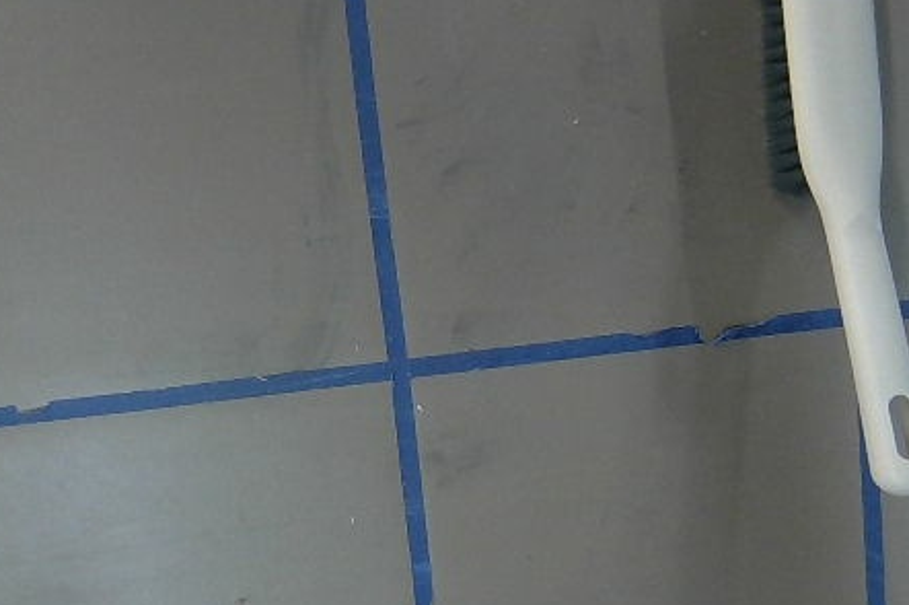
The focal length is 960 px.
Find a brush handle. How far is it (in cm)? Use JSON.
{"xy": [899, 455], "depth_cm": 40.9}
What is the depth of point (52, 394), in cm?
47.0
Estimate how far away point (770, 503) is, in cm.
49.5
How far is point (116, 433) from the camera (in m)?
0.474
